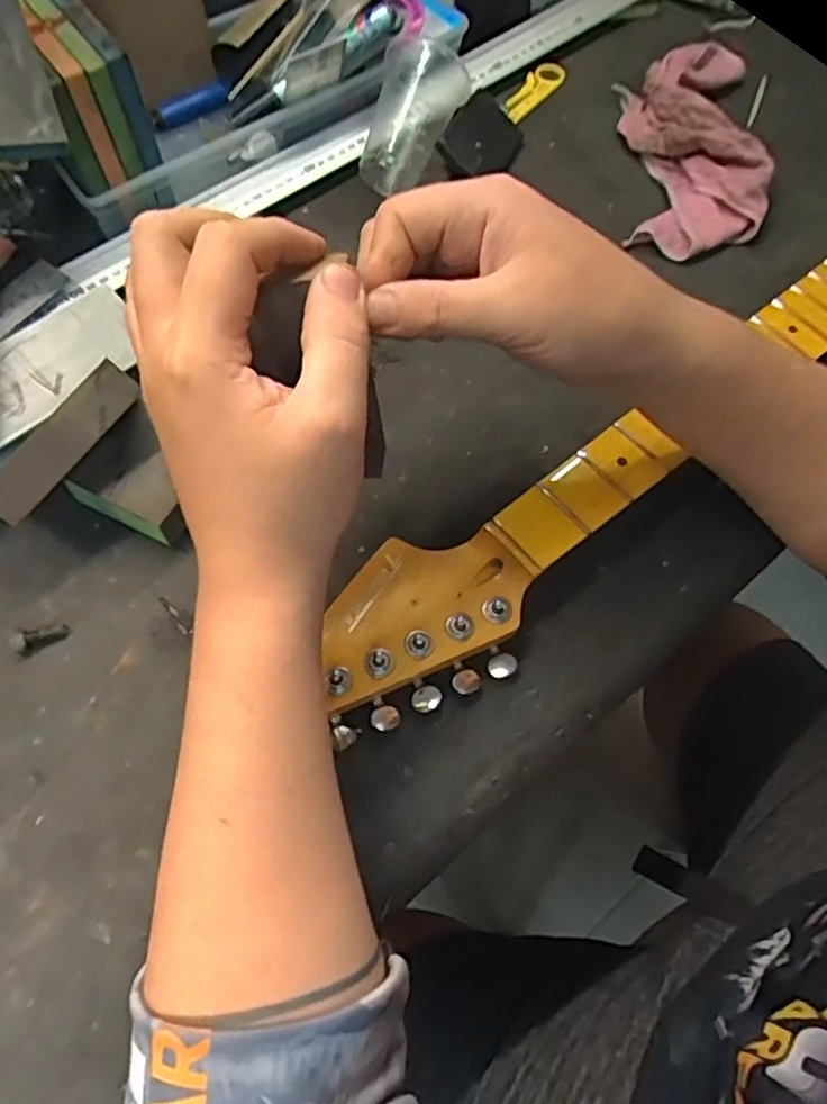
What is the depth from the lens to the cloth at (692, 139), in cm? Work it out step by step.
Opposite edges: (689, 44), (689, 260)
Physical size parallel to the image plane ~ 17.3 cm
Size in the image = 260 - 44 = 216 px
Focal length ~ 710 px
Distance from the camera = focal length * physical size / size in the image = 710 * 17.3 / 216 = 56.9 cm
